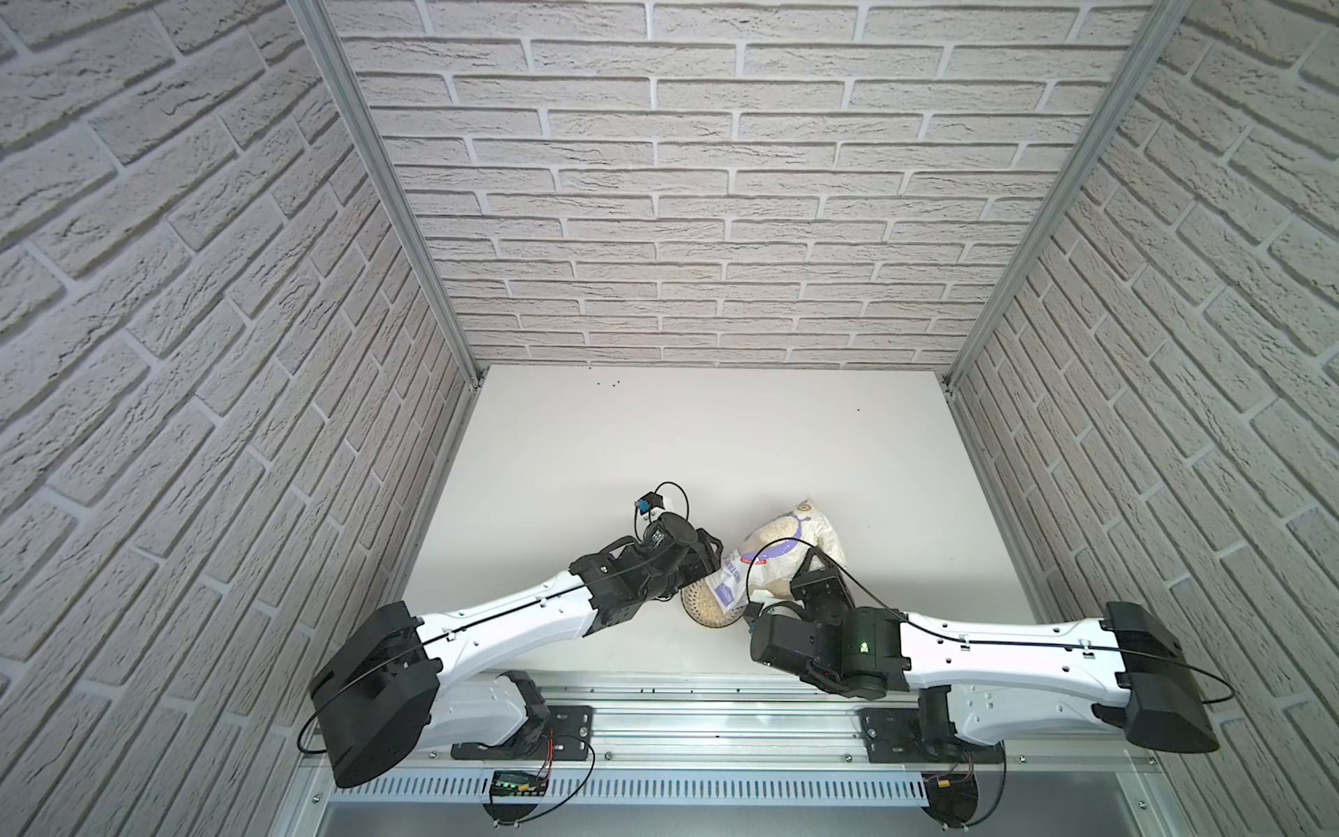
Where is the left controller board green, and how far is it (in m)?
(504, 783), 0.733 m
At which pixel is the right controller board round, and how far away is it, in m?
(952, 797), 0.703 m
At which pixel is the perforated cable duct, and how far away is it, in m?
(468, 787), 0.712 m
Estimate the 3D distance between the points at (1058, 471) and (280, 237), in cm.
127.9
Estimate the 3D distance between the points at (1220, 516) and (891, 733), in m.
0.51
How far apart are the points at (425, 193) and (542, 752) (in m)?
0.95
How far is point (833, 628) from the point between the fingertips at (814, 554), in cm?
18.4
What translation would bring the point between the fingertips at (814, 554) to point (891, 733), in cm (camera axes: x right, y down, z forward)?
11.1, 26.2, -1.3
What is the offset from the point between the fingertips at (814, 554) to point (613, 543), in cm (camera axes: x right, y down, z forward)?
-28.6, -4.1, -10.7
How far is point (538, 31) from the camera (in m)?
0.73
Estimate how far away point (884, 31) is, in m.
0.73
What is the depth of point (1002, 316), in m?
1.09
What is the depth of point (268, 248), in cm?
64.5
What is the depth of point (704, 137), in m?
0.84
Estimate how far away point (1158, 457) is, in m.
0.72
